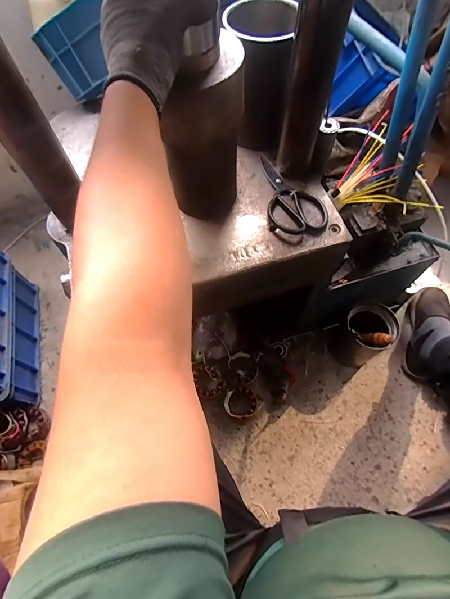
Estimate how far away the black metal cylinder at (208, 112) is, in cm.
47.5
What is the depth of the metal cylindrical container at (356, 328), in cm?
82.2
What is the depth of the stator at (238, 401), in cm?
82.7
